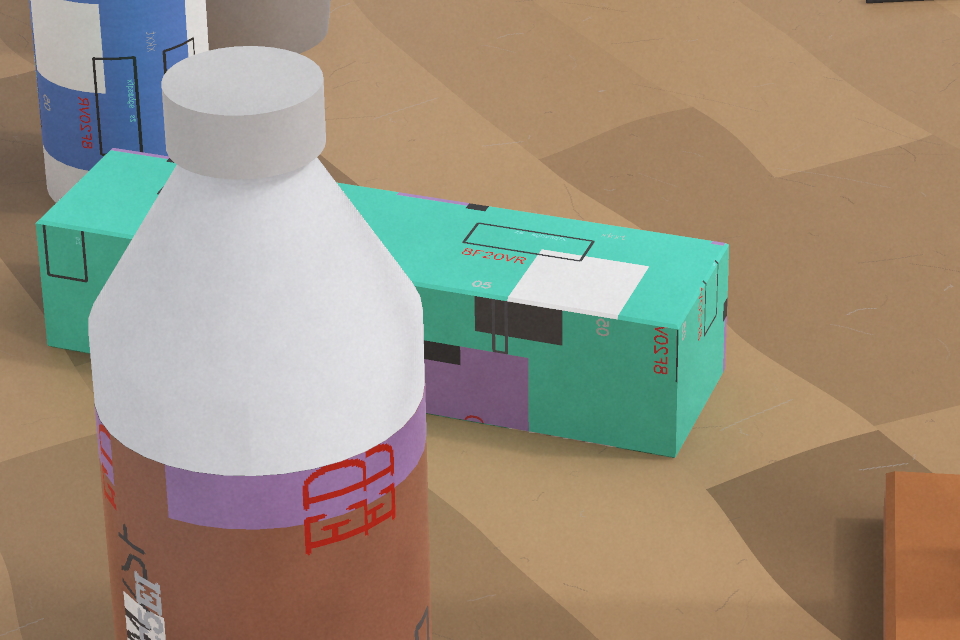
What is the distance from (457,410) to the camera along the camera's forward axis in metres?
0.77

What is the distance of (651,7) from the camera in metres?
0.99

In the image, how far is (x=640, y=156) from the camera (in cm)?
89.6

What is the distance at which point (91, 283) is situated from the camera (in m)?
0.79

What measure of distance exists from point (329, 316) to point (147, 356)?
35 mm

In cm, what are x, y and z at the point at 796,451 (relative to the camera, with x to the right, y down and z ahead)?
(7.9, 3.3, 75.4)

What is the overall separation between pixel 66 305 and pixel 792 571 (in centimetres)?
21.0

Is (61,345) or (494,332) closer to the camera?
(494,332)

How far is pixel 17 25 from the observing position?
3.225ft

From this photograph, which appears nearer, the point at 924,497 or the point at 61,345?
the point at 924,497

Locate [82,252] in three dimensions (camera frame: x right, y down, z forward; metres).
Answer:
(-0.103, -0.017, 0.783)

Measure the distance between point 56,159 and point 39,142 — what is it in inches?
1.81

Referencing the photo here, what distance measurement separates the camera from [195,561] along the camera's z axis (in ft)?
1.90

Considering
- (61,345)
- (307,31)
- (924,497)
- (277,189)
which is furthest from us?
(307,31)

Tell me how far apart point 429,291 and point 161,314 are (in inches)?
7.67

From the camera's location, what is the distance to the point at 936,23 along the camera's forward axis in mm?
975

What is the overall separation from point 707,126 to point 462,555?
0.783 ft

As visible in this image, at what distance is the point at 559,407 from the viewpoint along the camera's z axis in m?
0.76

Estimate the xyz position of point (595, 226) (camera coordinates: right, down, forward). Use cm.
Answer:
(3.0, -2.4, 77.7)

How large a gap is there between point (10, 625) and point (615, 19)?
365 mm

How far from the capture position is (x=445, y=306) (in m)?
0.75

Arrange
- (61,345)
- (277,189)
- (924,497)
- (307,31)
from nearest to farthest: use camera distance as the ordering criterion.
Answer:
(277,189) → (924,497) → (61,345) → (307,31)

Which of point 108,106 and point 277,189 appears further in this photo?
point 108,106
